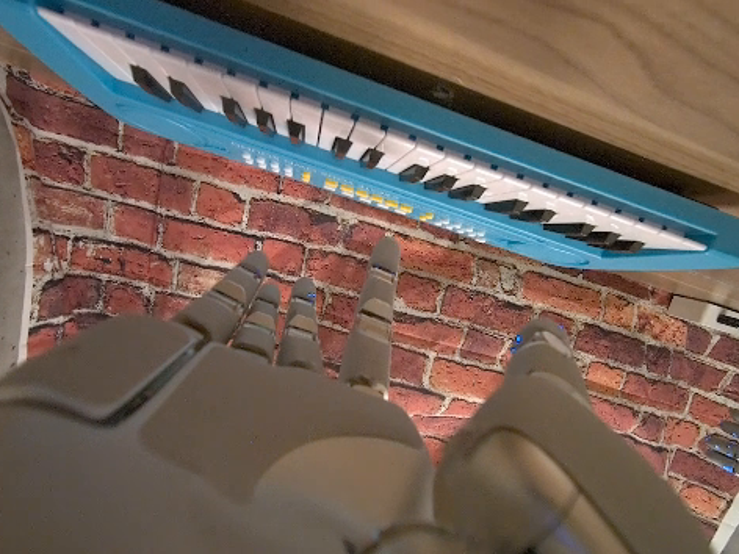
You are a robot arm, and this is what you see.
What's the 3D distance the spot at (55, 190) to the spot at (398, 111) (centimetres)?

67.3 centimetres.

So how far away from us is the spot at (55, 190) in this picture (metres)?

0.552 metres.

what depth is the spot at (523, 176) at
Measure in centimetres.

20.1 centimetres.

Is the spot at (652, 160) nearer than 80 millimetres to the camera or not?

No.

